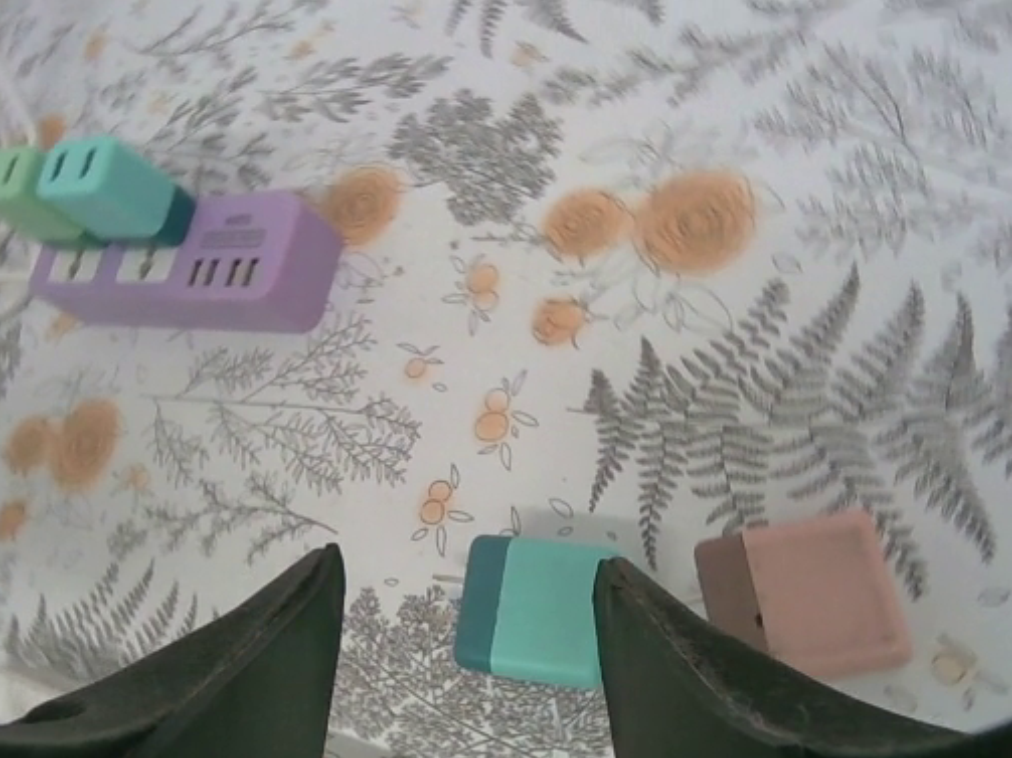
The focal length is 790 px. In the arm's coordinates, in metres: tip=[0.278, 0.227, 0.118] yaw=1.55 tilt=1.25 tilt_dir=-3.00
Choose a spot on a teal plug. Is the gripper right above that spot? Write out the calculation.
Teal plug: at (524, 626)
Going straight down, the gripper lands at: (628, 641)
Offset right in the image ≈ -0.022 m
Offset up in the image ≈ 0.002 m
Image right, in the arm's axes = (cos(yaw), sin(yaw)) = (cos(1.55), sin(1.55)) = (0.021, 1.000)
Image up, in the arm's axes = (-sin(yaw), cos(yaw)) = (-1.000, 0.021)
Move = offset right × image right + offset up × image up = -0.022 × (0.021, 1.000) + 0.002 × (-1.000, 0.021) = (-0.002, -0.022) m
Target = tip + move = (0.278, 0.227) + (-0.002, -0.022) = (0.276, 0.205) m
Distance to move = √((-0.002)² + (-0.022)²) = 0.022 m
Lined up (within 0.02 m)? 0.022 ≥ 0.02, so no
